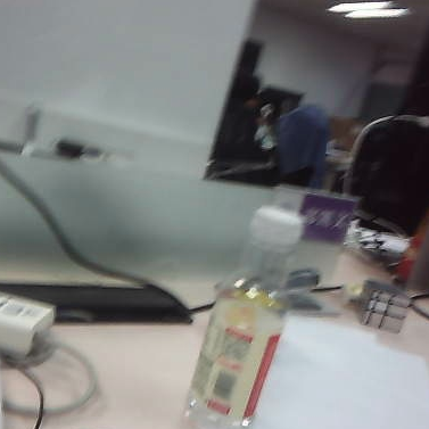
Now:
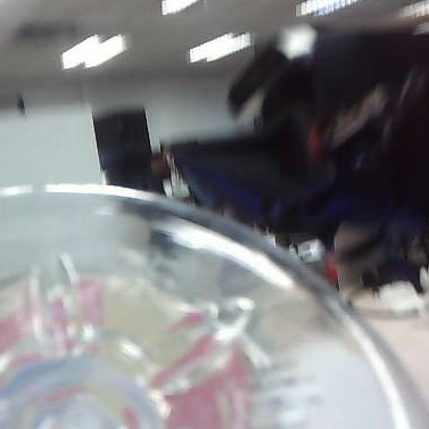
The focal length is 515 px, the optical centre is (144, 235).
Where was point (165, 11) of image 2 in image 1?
out of view
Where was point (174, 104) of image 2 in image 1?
[292, 50]
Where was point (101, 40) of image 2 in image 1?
out of view
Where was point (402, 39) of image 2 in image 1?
out of view
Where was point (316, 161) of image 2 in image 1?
out of view
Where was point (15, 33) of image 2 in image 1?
out of view
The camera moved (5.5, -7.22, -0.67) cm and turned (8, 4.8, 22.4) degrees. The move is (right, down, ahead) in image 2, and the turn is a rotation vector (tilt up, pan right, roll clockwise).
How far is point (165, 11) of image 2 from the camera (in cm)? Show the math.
Match in image 1: out of view, so can't triangulate
Estimated depth: about 498.9 cm
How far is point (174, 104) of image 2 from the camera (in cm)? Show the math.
Match in image 1: (292, 50)
Lens distortion: small
Without the rotation = (292, 50) rotated by (-8, -4.8, -22.4) degrees = (179, 97)
Parallax in y = 97 - 104 = -7 px, too small to triangulate
Estimated depth: about 621.7 cm
